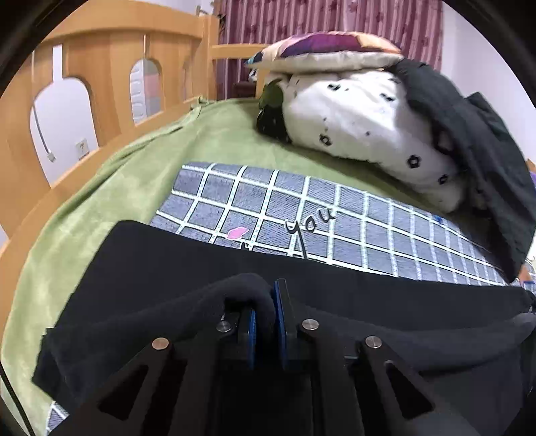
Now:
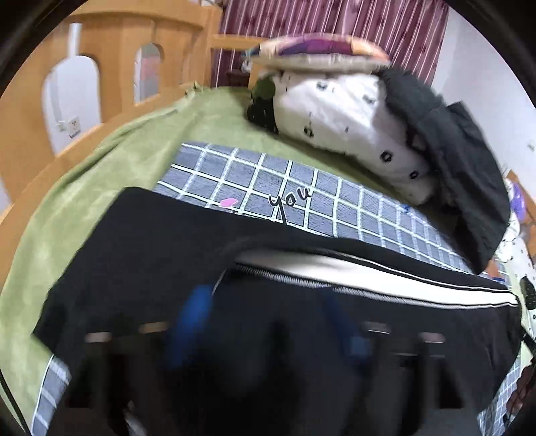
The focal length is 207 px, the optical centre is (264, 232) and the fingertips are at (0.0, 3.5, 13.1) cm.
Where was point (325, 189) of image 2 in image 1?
[350, 207]
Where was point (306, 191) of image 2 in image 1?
[328, 212]
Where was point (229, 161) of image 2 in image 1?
[236, 183]
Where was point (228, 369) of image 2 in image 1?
out of view
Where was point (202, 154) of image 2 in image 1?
[204, 177]
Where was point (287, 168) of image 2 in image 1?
[304, 186]
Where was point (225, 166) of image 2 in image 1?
[231, 189]
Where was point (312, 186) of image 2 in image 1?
[335, 206]
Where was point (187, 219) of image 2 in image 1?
[185, 259]
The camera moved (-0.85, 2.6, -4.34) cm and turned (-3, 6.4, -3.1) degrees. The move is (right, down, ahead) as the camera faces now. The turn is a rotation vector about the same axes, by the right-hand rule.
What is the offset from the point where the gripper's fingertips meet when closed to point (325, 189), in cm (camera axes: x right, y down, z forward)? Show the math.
In image 1: (350, 207)
Lens distortion: too large to triangulate
Depth ≈ 30.6 cm
Right of the camera ≈ 9.5 cm
Down from the camera ≈ -6.7 cm
Offset = (right, down, depth) - fingertips = (9.5, -6.7, 30.6) - (0.0, 3.5, 13.1) = (9.5, -10.2, 17.5) cm
Between the fingers? no
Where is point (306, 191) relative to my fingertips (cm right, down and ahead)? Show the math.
In image 1: (328, 212)
Lens distortion: small
With the camera's turn undone = (328, 212) rotated by (3, -6.4, 3.1) degrees = (305, 205)
Shift in y = 205 - 191 = 14 px
Pixels from centre = 205 - 232 = -27 px
Depth = (focal length · move down - pixels from centre · move ahead) / shift = (207 · 2.6 - (-27) · (-4.34)) / 14 = (538.2 - 117.18) / 14 = 421.02 / 14 = 30.1 cm
Right of the camera ≈ 6.2 cm
Down from the camera ≈ -6.2 cm
Offset = (right, down, depth) - fingertips = (6.2, -6.2, 30.1) - (0.0, 3.5, 13.1) = (6.2, -9.7, 17.0) cm
Between the fingers? no
